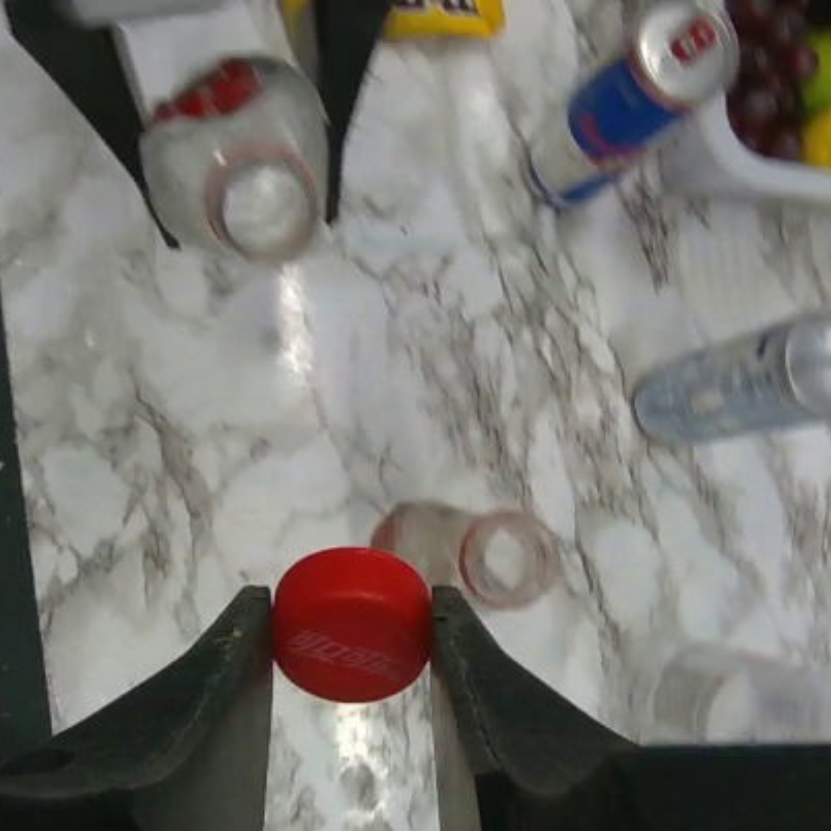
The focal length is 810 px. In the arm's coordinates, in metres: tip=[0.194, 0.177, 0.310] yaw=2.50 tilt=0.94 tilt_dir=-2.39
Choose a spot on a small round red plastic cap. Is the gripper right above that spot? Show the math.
Small round red plastic cap: at (352, 610)
Spot straight below the gripper: (354, 607)
Gap right in the picture: about -0.003 m
Gap up in the picture: about 0.000 m
Picture right, in the arm's axes = (cos(yaw), sin(yaw)) = (cos(2.50), sin(2.50)) = (-0.801, 0.598)
Picture up, in the arm's axes = (-sin(yaw), cos(yaw)) = (-0.598, -0.801)
Move = gap right * picture right + gap up * picture up = -0.003 * (-0.801, 0.598) + 0.000 * (-0.598, -0.801) = (0.002, -0.002) m
New position = tip + move = (0.194, 0.177) + (0.002, -0.002) = (0.196, 0.175) m
Distance to move = sqrt(0.002^2 + (-0.002)^2) = 0.003 m
Lined up (within 0.02 m)? 0.003 < 0.02, so yes
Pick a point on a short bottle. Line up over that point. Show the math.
Short bottle: at (499, 557)
Spot straight below the gripper: (354, 607)
Gap right in the picture: about 0.089 m
Gap up in the picture: about 0.006 m
Picture right, in the arm's axes = (cos(yaw), sin(yaw)) = (cos(2.50), sin(2.50)) = (-0.801, 0.598)
Picture up, in the arm's axes = (-sin(yaw), cos(yaw)) = (-0.598, -0.801)
Move = gap right * picture right + gap up * picture up = 0.089 * (-0.801, 0.598) + 0.006 * (-0.598, -0.801) = (-0.075, 0.048) m
New position = tip + move = (0.194, 0.177) + (-0.075, 0.048) = (0.119, 0.225) m
Distance to move = sqrt((-0.075)^2 + 0.048^2) = 0.089 m
Lined up already (within 0.02 m)? 0.089 >= 0.02, so no
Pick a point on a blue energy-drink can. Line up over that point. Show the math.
Blue energy-drink can: at (679, 63)
Spot straight below the gripper: (354, 607)
Gap right in the picture: about 0.181 m
Gap up in the picture: about 0.224 m
Picture right, in the arm's axes = (cos(yaw), sin(yaw)) = (cos(2.50), sin(2.50)) = (-0.801, 0.598)
Picture up, in the arm's axes = (-sin(yaw), cos(yaw)) = (-0.598, -0.801)
Move = gap right * picture right + gap up * picture up = 0.181 * (-0.801, 0.598) + 0.224 * (-0.598, -0.801) = (-0.279, -0.071) m
New position = tip + move = (0.194, 0.177) + (-0.279, -0.071) = (-0.085, 0.106) m
Distance to move = sqrt((-0.279)^2 + (-0.071)^2) = 0.288 m
Lined up already (within 0.02 m)? 0.288 >= 0.02, so no
